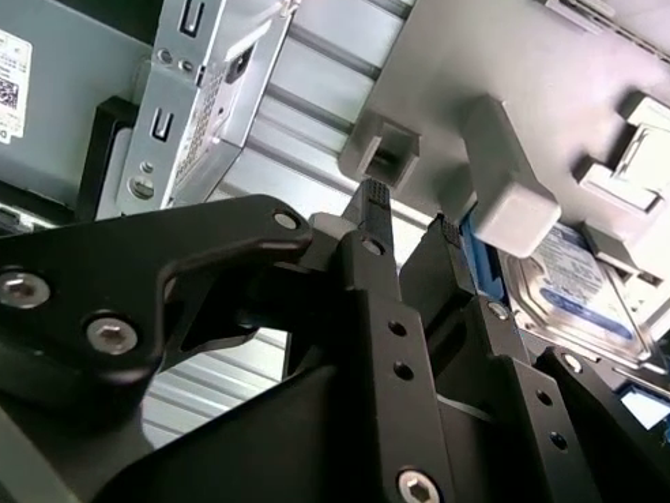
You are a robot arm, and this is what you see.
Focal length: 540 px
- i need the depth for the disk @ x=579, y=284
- 29.5 cm
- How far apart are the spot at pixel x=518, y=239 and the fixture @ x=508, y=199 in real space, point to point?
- 1.9 cm
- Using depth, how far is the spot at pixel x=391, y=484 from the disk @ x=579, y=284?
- 26.8 cm
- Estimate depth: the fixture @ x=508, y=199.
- 21.6 cm
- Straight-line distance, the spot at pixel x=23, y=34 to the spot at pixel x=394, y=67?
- 20.2 cm
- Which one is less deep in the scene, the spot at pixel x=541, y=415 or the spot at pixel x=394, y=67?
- the spot at pixel x=541, y=415
